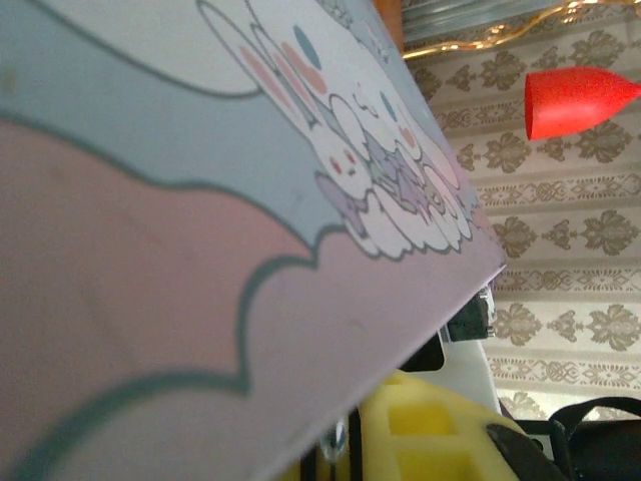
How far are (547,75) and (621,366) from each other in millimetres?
426

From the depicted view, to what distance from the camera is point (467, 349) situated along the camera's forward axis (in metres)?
0.182

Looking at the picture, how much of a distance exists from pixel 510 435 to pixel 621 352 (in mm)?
657

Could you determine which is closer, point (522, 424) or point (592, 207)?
point (522, 424)

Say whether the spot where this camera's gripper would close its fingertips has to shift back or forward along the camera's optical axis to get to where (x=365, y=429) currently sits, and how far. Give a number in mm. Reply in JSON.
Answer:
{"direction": "back", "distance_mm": 30}

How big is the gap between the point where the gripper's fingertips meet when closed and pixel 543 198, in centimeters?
63.4

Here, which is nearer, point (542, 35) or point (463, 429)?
point (463, 429)

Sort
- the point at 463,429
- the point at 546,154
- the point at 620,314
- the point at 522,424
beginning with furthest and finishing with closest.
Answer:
the point at 546,154
the point at 620,314
the point at 522,424
the point at 463,429

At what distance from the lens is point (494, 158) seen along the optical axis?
64.9cm

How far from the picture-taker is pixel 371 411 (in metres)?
0.068

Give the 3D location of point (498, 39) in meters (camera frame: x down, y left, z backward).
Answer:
(-0.260, -0.225, -0.498)

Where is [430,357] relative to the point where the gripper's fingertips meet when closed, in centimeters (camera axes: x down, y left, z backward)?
(2.0, -4.8, -8.8)

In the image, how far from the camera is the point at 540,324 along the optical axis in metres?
0.605

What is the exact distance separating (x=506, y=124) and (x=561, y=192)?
0.465 feet

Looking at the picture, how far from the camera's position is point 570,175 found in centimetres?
60.2

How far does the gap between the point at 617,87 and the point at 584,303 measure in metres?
0.312

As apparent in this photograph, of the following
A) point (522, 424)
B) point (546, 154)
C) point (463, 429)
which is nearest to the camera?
point (463, 429)

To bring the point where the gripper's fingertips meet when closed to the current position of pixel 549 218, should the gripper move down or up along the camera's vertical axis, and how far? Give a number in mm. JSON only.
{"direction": "up", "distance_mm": 69}

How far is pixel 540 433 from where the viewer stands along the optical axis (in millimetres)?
162

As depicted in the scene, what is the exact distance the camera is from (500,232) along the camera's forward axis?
637 millimetres

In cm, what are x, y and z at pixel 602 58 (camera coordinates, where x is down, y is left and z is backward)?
(-28.1, -42.9, -59.5)

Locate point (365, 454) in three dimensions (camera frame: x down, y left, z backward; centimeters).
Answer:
(3.2, -0.6, -5.8)

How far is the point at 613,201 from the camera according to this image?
57.7cm

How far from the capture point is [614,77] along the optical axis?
17.22 inches

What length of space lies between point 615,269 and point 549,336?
137mm

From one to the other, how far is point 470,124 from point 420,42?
0.621 feet
